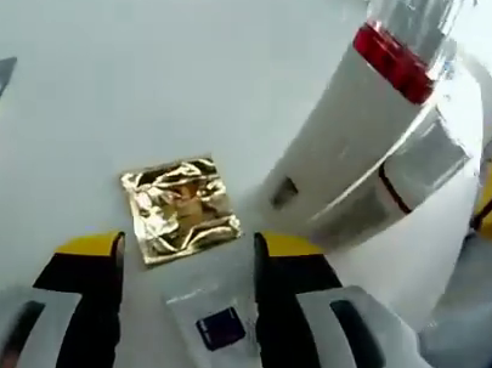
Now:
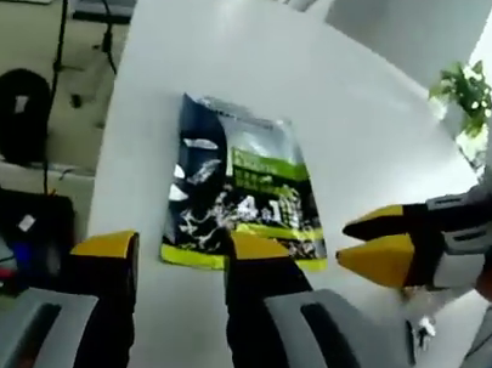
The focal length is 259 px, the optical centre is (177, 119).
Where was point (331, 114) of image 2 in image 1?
[99, 27]
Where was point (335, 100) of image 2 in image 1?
[125, 8]
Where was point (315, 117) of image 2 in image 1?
[66, 38]
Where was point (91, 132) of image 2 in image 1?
hidden
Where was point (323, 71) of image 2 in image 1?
out of view
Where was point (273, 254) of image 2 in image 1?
on the gripper
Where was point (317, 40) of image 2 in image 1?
out of view
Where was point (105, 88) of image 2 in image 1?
hidden
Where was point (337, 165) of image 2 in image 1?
[62, 81]
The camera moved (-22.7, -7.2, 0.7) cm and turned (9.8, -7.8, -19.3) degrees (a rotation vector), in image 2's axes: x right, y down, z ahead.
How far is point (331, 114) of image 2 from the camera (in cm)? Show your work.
Same point in image 1: (99, 27)
Lens distortion: too large to triangulate
Estimated depth ≈ 30.4 cm
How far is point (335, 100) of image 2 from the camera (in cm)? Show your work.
Same point in image 1: (125, 8)
Lens distortion: too large to triangulate
Estimated depth ≈ 34.6 cm
